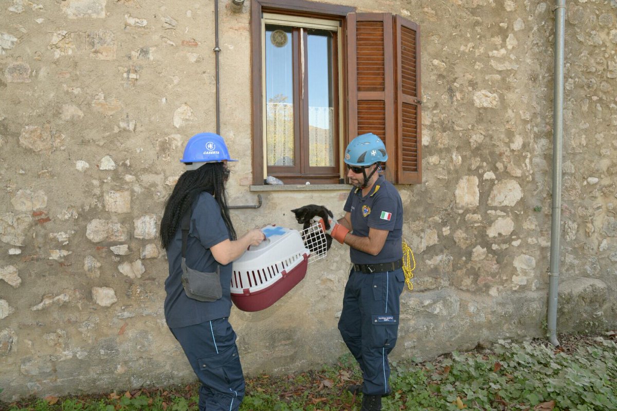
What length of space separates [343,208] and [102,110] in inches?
85.7

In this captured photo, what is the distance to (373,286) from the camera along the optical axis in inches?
133

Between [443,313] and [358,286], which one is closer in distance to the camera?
[358,286]

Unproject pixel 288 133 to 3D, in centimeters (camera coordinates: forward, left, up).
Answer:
(456, 19, 69)

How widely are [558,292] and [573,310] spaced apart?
32 cm

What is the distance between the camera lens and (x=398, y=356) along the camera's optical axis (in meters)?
4.73

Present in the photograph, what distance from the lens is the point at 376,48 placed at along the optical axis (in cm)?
454

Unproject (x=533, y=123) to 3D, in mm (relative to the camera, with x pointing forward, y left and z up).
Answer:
(5305, -2488, 913)

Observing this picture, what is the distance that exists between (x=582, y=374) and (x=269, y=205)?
3036 mm

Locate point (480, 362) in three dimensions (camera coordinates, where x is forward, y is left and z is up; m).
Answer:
(4.52, -1.62, -1.49)

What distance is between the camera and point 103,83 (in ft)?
12.6

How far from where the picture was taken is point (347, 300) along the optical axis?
363 centimetres

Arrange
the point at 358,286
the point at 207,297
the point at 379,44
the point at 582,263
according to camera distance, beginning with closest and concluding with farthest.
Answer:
1. the point at 207,297
2. the point at 358,286
3. the point at 379,44
4. the point at 582,263

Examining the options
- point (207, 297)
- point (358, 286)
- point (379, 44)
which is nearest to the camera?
point (207, 297)

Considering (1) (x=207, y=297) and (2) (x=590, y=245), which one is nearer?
(1) (x=207, y=297)

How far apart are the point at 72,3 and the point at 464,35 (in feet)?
12.1

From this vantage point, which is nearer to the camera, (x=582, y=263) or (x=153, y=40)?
(x=153, y=40)

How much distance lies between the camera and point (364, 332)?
3385 millimetres

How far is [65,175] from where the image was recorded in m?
3.79

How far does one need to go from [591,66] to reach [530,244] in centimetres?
218

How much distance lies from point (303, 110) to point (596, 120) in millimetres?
3520

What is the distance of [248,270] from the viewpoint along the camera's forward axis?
9.04ft

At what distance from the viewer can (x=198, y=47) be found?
4.08 metres
